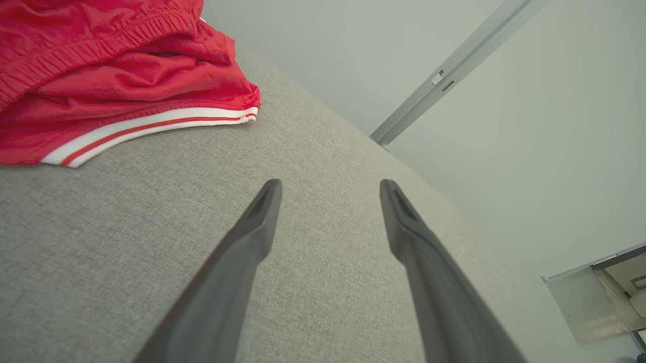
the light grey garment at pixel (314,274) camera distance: Not in frame
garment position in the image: (111,75)
